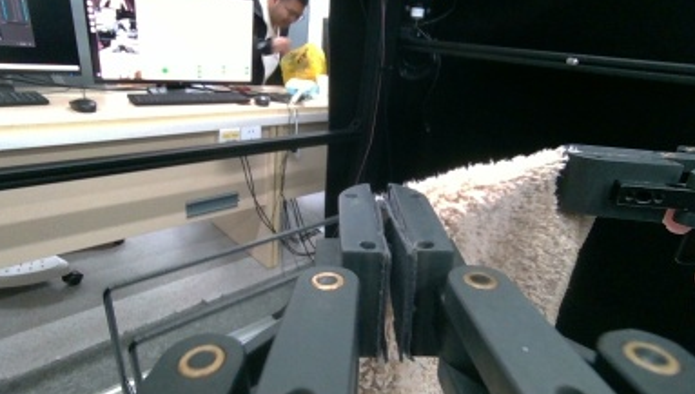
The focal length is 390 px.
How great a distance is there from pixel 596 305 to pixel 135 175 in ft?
4.800

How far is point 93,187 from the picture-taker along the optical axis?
117.4 cm

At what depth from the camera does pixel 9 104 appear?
111.3 cm

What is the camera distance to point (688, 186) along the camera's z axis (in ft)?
0.473

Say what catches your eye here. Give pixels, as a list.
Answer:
- person (282, 15)

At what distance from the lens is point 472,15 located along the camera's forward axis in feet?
4.010

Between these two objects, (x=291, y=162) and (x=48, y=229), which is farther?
(x=291, y=162)

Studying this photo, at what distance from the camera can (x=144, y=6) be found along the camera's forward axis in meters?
1.373

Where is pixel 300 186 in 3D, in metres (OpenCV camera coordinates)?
(-0.209, -0.048, 1.740)

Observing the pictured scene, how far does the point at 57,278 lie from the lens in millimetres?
1503

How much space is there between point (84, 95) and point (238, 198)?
2.090ft

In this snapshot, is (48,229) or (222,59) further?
(222,59)

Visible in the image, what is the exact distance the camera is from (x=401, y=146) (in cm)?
151.0

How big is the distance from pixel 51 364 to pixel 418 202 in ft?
4.933

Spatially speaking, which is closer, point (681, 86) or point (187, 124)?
point (681, 86)

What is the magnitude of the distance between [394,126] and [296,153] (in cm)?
43.8

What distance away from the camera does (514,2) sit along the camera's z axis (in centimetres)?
112.4

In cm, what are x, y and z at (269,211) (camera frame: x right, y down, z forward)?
(-33.5, 6.2, 167.8)
